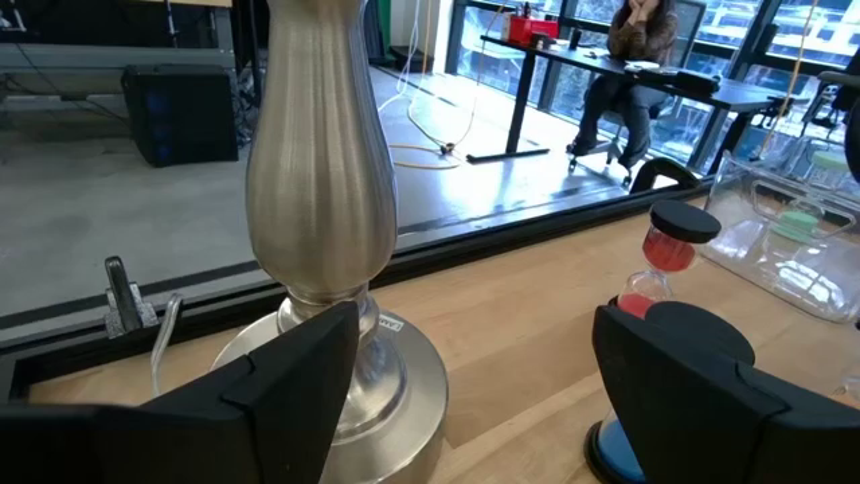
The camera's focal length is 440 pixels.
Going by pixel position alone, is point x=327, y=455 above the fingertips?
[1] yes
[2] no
2
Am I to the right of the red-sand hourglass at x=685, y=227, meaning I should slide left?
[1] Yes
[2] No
2
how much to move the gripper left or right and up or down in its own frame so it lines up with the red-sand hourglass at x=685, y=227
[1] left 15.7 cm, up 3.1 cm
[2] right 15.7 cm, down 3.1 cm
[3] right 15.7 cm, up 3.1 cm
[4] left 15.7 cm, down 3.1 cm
2
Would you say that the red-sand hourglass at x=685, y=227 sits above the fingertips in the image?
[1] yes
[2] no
1
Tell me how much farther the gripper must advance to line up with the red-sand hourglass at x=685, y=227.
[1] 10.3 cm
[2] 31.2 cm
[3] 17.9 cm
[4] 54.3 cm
3
